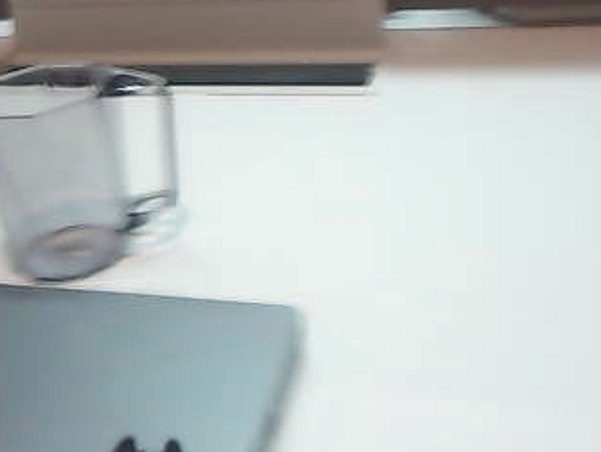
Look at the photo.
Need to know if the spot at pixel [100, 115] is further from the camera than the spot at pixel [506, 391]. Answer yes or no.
yes

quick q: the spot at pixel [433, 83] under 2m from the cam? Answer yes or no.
yes

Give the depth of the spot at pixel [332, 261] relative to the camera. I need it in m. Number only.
0.472

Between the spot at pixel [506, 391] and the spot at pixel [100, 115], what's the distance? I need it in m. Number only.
0.238

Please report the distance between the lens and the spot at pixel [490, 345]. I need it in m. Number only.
0.405

